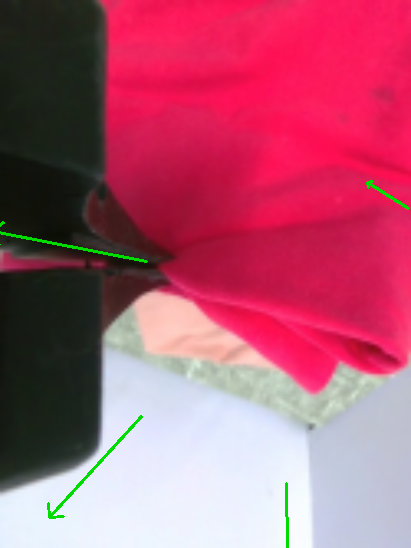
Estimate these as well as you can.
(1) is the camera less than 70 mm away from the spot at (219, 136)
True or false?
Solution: False.
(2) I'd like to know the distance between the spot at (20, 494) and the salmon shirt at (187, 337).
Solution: Around 245 mm.
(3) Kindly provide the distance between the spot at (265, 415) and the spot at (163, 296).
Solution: Around 299 mm.
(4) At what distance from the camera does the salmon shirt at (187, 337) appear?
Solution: Around 397 mm.
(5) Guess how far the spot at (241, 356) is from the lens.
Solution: Around 394 mm.
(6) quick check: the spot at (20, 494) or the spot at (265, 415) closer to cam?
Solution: The spot at (20, 494).
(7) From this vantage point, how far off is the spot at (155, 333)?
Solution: Around 405 mm.
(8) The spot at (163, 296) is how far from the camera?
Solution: Around 361 mm.
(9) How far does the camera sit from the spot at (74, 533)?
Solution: Around 353 mm.
